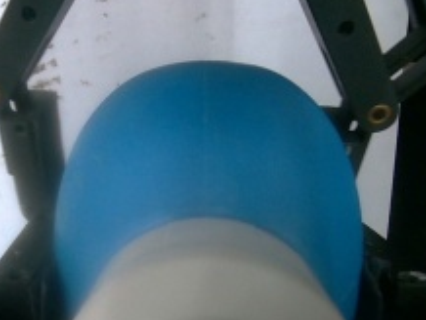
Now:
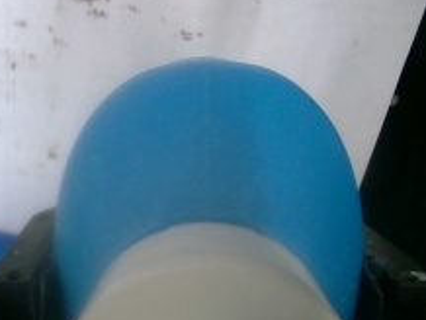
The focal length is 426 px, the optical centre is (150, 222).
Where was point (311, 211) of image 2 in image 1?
moved
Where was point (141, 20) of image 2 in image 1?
[97, 92]
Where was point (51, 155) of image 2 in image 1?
hidden
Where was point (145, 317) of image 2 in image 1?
moved
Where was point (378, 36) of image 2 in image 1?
hidden
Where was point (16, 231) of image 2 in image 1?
out of view
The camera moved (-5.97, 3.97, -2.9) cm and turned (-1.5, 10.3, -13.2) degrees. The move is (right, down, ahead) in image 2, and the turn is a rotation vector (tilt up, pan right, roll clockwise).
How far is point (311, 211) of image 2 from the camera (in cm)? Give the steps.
Same point in image 1: it moved, so can't triangulate
Depth by eye ≈ 7.8 cm
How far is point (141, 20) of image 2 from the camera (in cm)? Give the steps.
Same point in image 1: (97, 92)
Lens distortion: small
Without the rotation = (97, 92) rotated by (1.5, -10.3, 13.2) degrees = (51, 57)
Disparity in x = 51 − 141 = -90 px
Pixels from centre = 51 − 150 = -99 px
Depth = (focal length × move right − pixels from centre × move ahead) ÷ disparity = (426 × (-5.97) − (-99) × (-2.9)) ÷ (-90) = (-2543.22 − 287.1) ÷ (-90) = -2830.32 ÷ (-90) = 31.4 cm
